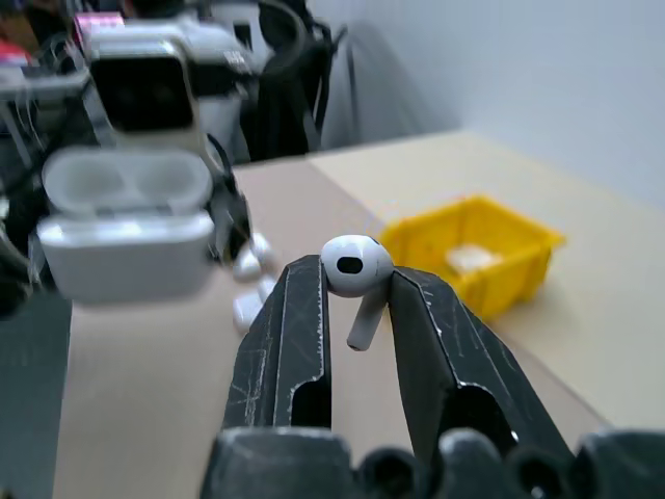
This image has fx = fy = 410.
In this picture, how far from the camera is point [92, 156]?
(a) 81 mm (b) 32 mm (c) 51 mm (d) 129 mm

d

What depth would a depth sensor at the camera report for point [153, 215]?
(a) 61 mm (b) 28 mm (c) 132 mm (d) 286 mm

c

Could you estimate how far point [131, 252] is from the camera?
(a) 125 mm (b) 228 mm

a

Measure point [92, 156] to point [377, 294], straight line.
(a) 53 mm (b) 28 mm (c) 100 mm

c

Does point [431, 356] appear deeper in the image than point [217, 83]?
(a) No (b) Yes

a

